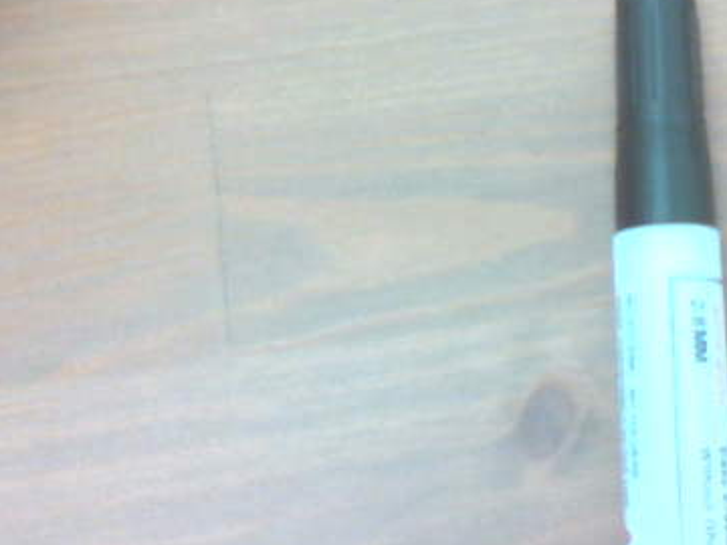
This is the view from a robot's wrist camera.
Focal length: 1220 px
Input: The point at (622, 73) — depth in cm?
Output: 18.3 cm
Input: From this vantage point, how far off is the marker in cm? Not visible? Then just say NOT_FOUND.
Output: 16.7 cm
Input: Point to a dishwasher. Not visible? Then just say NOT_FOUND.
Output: NOT_FOUND
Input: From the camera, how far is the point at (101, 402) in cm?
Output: 19.6 cm
